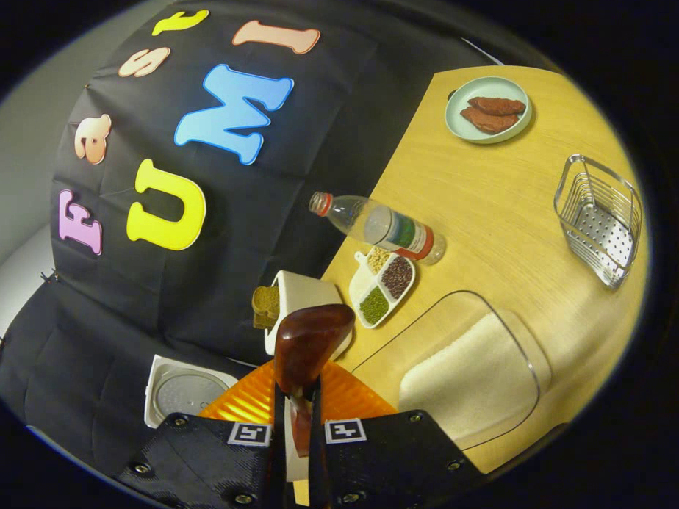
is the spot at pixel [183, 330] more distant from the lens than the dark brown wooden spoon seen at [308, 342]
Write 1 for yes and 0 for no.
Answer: 1
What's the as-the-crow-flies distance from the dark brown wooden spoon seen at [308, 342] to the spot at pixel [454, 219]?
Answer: Around 36.4cm
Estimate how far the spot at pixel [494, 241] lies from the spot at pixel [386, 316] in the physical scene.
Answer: Around 24.9cm
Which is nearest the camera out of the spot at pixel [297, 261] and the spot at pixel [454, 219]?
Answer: The spot at pixel [454, 219]
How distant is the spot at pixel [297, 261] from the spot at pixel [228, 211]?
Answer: Around 30.9cm
